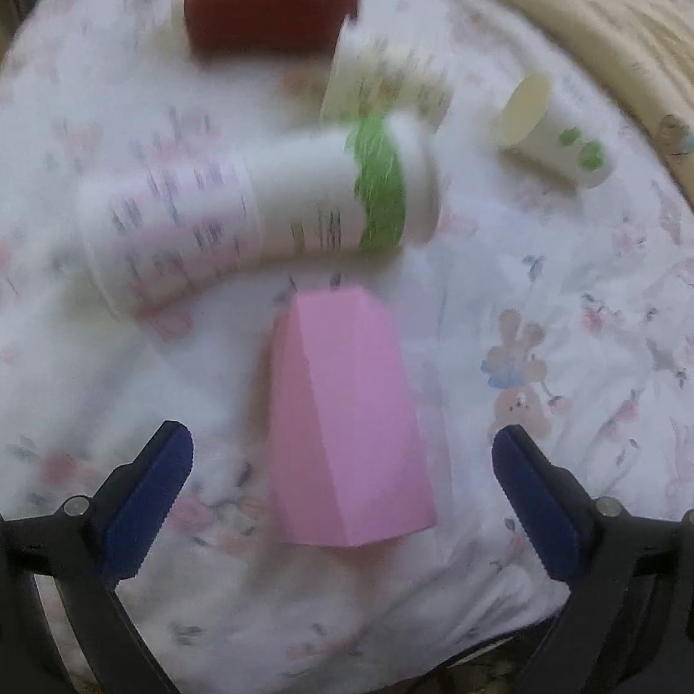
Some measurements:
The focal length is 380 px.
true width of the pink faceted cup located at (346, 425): 2.3 inches.
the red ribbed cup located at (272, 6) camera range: 7.0 inches.
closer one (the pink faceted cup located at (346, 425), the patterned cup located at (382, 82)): The pink faceted cup.
